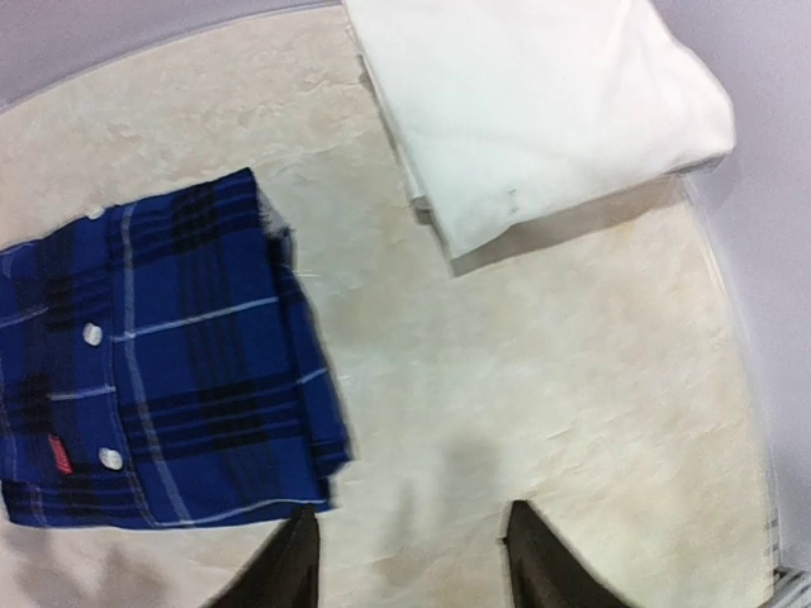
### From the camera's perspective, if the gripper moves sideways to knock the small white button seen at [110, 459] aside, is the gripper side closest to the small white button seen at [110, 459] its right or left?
Left.

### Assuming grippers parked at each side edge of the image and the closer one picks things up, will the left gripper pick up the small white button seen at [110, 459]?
Yes.

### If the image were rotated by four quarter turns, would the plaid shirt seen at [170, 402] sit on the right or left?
Left.

